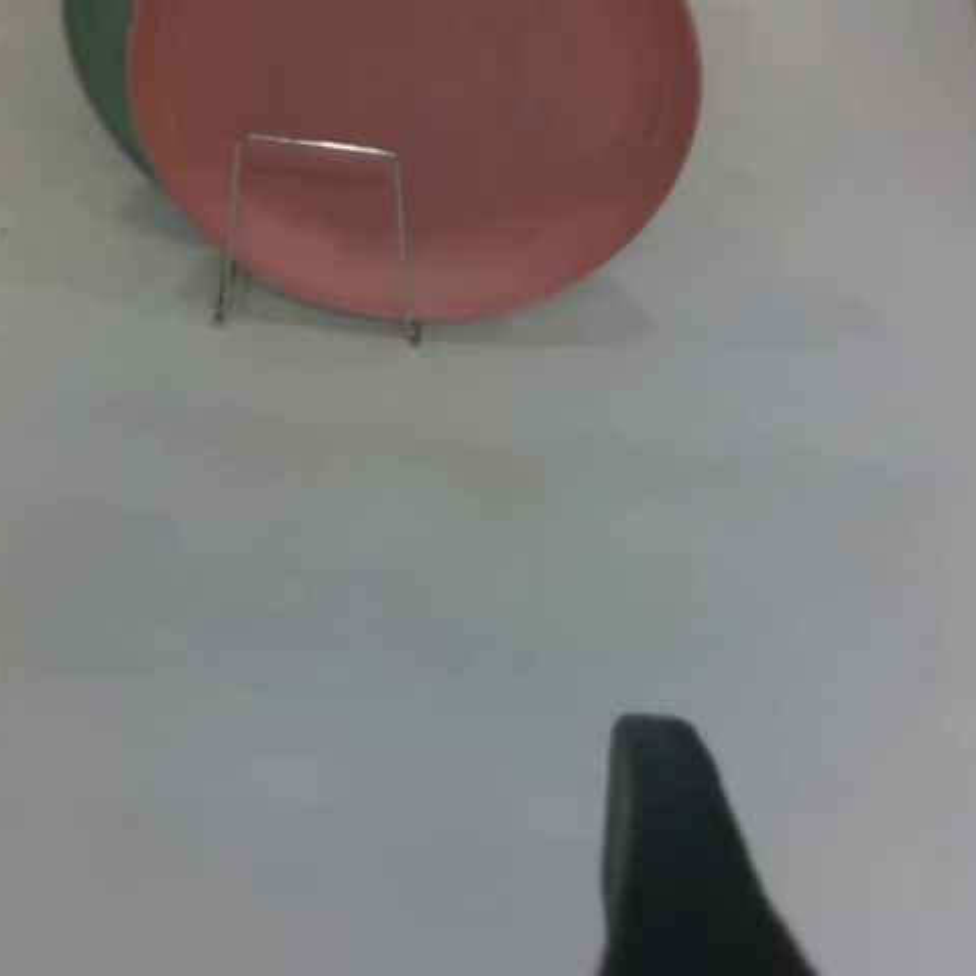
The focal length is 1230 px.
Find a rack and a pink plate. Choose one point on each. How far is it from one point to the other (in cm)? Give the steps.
Rack: at (322, 145), depth ≈ 51.5 cm
Pink plate: at (442, 123), depth ≈ 51.2 cm
Difference in the image plane ≈ 5.0 cm
Depth difference = 51.5 - 51.2 = 0.3 cm
Straight-line distance = sqrt(difference in the image plane^2 + depth difference^2) = sqrt(5.0^2 + 0.3^2) = 5.0 cm
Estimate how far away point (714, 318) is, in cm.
55.2
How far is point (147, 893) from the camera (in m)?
0.413
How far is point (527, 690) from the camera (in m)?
0.456
